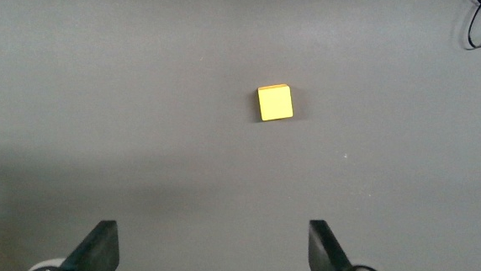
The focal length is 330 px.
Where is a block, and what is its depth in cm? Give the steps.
Location: (275, 98)
Edges: (273, 86), (278, 118)
Size in the image = √((278 − 273)² + (118 − 86)²) = 32 px
Actual size ≈ 5.3 cm
Distance = focal length × actual size ÷ size in the image = 330 × 5.3 ÷ 32 = 54.7 cm
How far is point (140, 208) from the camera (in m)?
0.622
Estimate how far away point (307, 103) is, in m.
0.571
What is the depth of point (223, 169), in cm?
60.0
